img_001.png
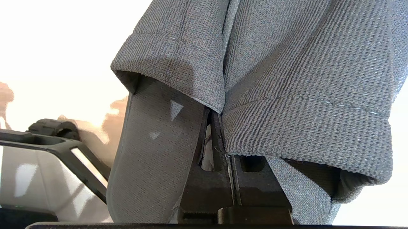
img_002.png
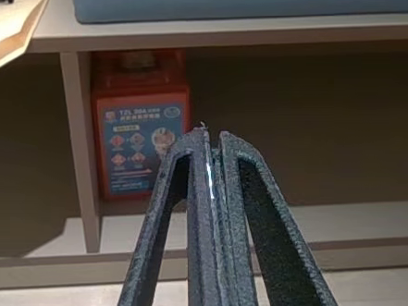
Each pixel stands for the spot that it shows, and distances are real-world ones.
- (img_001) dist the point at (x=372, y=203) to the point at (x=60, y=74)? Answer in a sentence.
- The actual distance between the point at (x=372, y=203) and the point at (x=60, y=74) is close to 94 centimeters.
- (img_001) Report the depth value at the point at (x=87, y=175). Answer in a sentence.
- Measured from the camera, the point at (x=87, y=175) is 32 centimeters away.
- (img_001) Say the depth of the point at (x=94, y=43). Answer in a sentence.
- Seen from the camera, the point at (x=94, y=43) lies at a depth of 52 centimeters.
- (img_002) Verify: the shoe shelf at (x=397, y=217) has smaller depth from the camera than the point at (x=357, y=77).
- Yes
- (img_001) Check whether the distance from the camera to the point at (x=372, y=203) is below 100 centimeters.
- Yes
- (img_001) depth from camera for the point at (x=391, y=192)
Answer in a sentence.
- The estimated depth of the point at (x=391, y=192) from the camera is 60 centimeters.
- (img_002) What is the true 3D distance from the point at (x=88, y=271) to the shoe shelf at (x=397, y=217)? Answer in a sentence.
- As the crow flies, the point at (x=88, y=271) to the shoe shelf at (x=397, y=217) is 47 centimeters.
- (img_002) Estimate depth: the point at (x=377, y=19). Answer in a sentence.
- As far as I can tell, the point at (x=377, y=19) is 68 centimeters from the camera.
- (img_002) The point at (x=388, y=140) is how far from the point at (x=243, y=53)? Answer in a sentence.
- The distance of the point at (x=243, y=53) from the point at (x=388, y=140) is about 34 centimeters.
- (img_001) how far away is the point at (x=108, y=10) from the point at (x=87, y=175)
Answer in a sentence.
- Measured point to point, the point at (x=87, y=175) and the point at (x=108, y=10) are 41 centimeters apart.
